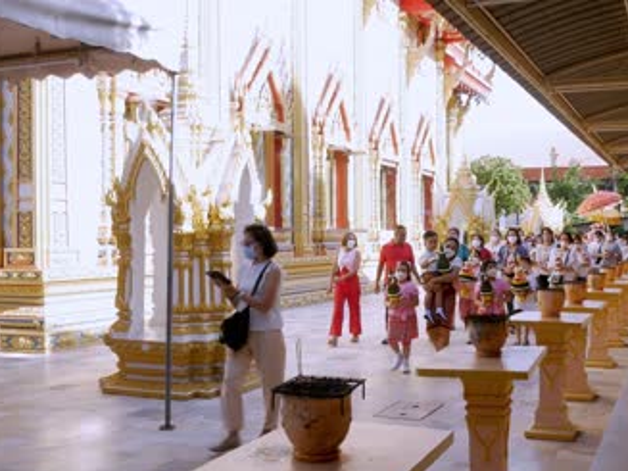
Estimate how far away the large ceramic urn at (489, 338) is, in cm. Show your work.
Endpoints: (487, 314), (487, 357)
Physical span ≈ 23.5 cm
Span in the image = 357 - 314 = 43 px
Focal length ≈ 820 px
Distance from the camera = focal length × physical span / span in the image = 820 × 23.5 / 43 = 448.1 cm
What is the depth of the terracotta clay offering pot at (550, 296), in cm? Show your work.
Endpoints: (550, 274), (550, 318)
Physical span ≈ 31.8 cm
Span in the image = 318 - 274 = 44 px
Distance from the camera = focal length × physical span / span in the image = 820 × 31.8 / 44 = 592.6 cm
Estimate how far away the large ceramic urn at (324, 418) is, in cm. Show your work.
Endpoints: (273, 389), (364, 389)
Physical span ≈ 27.8 cm
Span in the image = 364 - 273 = 91 px
Distance from the camera = focal length × physical span / span in the image = 820 × 27.8 / 91 = 250.5 cm
